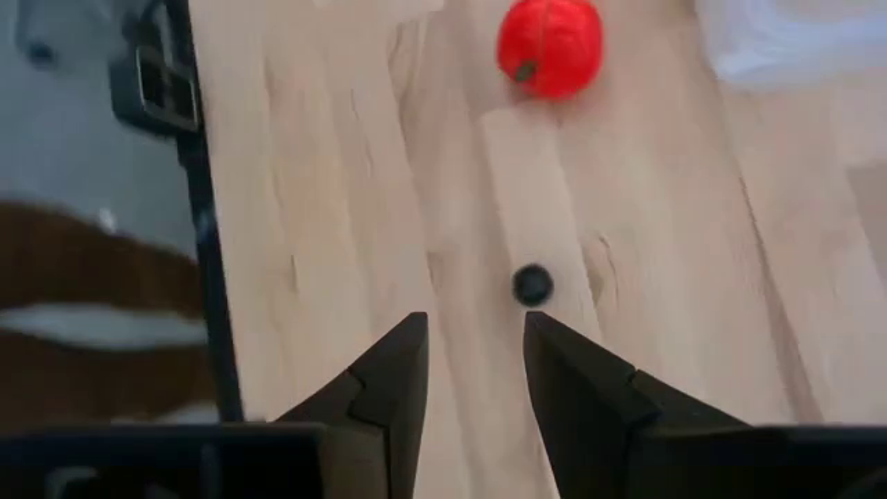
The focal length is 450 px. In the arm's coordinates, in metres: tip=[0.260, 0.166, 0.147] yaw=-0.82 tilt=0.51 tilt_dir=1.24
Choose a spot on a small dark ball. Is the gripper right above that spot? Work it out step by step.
Small dark ball: at (531, 282)
Going straight down, the gripper lands at: (529, 308)
Error right in the image ≈ 0.002 m
Error up in the image ≈ 0.015 m
Image right, in the arm's axes = (cos(yaw), sin(yaw)) = (cos(-0.82), sin(-0.82)) = (0.682, -0.731)
Image up, in the arm's axes = (-sin(yaw), cos(yaw)) = (0.731, 0.682)
Move = error right * image right + error up * image up = 0.002 * (0.682, -0.731) + 0.015 * (0.731, 0.682) = (0.012, 0.009) m
Goal = tip + move = (0.260, 0.166) + (0.012, 0.009) = (0.272, 0.175) m
Length of the move = sqrt(0.012^2 + 0.009^2) = 0.015 m
Lined up (within 0.02 m)? 0.015 < 0.02, so yes
